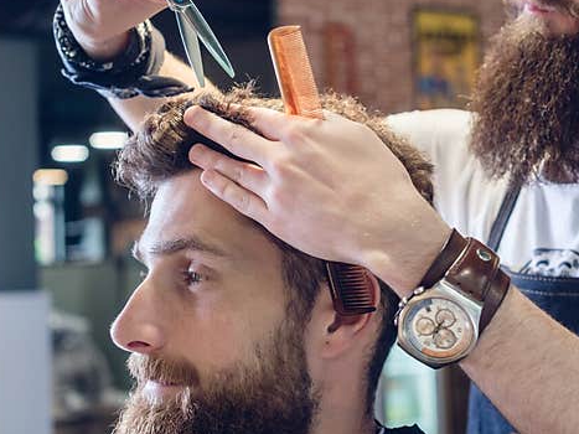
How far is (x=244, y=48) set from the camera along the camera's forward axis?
2.12 meters

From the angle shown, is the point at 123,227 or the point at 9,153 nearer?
the point at 9,153

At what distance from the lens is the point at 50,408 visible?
7463mm

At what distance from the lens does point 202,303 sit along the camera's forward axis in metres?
1.10

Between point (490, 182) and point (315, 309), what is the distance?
33cm

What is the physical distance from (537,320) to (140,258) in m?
0.50

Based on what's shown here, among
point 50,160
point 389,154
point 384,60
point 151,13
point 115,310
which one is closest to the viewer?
point 389,154

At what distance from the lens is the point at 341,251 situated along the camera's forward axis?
820mm

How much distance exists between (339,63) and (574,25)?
16.9 ft

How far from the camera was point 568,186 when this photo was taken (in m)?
1.21

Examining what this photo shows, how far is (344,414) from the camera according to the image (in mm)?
1242

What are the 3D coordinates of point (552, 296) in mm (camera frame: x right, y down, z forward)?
(326, 99, 1189)

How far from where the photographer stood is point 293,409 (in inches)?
44.9

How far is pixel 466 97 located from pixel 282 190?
22.3 inches

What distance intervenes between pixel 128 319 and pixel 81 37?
34cm

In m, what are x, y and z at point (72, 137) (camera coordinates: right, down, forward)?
(-2.50, -0.92, 11.43)

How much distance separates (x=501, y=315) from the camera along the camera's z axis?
831mm

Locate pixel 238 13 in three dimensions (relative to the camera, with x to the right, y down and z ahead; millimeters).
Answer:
(-304, -1232, 5930)

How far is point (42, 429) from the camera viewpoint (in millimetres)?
7397

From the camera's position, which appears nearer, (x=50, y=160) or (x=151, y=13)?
(x=151, y=13)

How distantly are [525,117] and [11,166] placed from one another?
21.9 feet

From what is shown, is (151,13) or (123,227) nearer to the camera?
(151,13)

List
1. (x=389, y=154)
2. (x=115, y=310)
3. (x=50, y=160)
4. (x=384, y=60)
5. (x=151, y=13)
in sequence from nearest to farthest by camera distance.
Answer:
(x=389, y=154), (x=151, y=13), (x=384, y=60), (x=115, y=310), (x=50, y=160)
